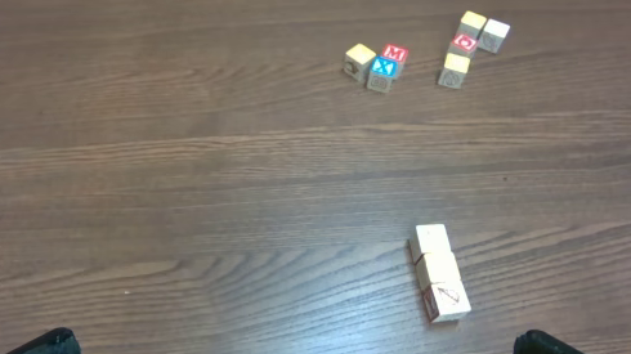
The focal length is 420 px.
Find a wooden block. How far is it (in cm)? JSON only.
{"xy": [359, 55], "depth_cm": 54.5}
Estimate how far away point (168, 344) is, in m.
0.389
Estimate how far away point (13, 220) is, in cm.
44.8
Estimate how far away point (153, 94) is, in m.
0.542
